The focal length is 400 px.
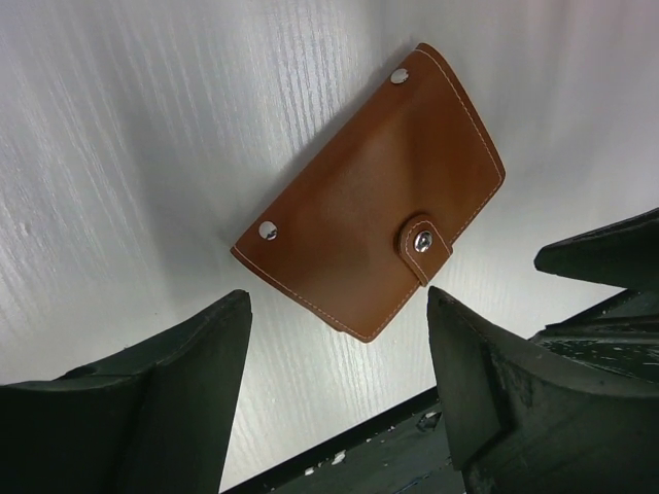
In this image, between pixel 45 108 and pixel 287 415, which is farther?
pixel 287 415

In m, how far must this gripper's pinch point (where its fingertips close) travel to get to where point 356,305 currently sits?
0.028

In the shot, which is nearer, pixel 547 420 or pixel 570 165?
pixel 547 420

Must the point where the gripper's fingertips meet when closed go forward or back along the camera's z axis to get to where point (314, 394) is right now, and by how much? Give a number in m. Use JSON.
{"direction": "forward", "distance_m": 0.055}

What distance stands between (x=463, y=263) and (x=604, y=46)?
126 millimetres

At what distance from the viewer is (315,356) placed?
0.194 meters

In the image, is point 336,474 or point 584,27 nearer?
point 584,27

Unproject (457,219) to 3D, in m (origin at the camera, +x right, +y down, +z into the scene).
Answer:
(0.055, -0.013, 0.180)

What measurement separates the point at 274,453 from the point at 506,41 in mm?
225

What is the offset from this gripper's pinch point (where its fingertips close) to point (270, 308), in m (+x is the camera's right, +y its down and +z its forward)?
(-0.028, 0.007, 0.022)

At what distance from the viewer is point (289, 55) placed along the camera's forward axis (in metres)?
0.132

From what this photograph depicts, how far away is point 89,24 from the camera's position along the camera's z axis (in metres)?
0.107

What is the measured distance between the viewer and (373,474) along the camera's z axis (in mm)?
255

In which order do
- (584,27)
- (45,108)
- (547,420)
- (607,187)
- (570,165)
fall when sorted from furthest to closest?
(607,187) > (570,165) > (584,27) > (45,108) > (547,420)

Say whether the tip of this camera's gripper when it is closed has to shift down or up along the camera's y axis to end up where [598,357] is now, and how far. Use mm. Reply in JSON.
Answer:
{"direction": "down", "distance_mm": 20}

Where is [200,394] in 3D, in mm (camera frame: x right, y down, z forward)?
(-33, 36, 97)

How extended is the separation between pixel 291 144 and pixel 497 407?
106mm

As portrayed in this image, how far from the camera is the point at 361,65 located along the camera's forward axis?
14.5cm

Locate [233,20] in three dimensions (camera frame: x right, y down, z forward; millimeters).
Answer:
(-31, -69, 121)

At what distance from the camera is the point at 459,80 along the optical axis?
6.51 inches

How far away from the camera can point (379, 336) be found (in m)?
0.208

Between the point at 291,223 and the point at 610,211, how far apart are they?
22.2 centimetres

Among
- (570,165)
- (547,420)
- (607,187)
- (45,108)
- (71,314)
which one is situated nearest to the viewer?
(547,420)

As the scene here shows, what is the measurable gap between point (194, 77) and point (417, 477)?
0.926ft

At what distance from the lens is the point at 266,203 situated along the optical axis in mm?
151

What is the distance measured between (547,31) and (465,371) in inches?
6.19

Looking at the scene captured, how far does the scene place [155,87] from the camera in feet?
0.392
